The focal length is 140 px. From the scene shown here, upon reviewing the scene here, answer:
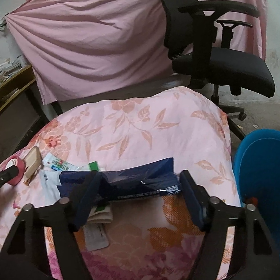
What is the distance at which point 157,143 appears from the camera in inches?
6.06

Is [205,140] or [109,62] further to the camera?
[109,62]

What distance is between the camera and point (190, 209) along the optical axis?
78 mm

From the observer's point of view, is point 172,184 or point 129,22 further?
point 129,22

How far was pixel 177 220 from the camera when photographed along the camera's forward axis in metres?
0.094

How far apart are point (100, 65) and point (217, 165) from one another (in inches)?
37.10

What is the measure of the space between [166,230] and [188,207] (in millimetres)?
30

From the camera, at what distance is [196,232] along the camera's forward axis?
8.2cm

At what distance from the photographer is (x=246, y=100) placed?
92.5 centimetres

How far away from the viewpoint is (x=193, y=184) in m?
0.090

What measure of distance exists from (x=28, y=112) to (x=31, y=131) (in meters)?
0.214

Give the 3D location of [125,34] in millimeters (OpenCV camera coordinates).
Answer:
(-89, -653, 654)

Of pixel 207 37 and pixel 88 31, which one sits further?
pixel 88 31

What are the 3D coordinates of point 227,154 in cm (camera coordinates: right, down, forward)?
(10.3, 1.7, 13.6)

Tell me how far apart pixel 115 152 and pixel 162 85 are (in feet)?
3.014

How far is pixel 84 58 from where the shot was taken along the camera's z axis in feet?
2.530

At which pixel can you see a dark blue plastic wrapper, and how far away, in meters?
(138, 183), 0.102 meters

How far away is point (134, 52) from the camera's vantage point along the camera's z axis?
74.3 centimetres

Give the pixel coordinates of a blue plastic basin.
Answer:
(274,186)

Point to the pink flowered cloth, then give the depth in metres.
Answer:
(141, 135), 0.170 metres
